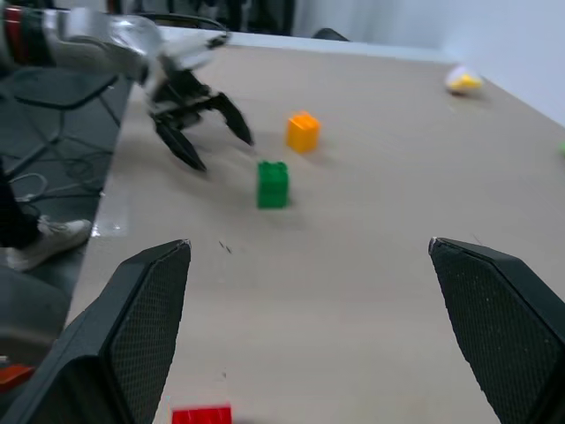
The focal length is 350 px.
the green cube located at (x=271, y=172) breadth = 0.03 m
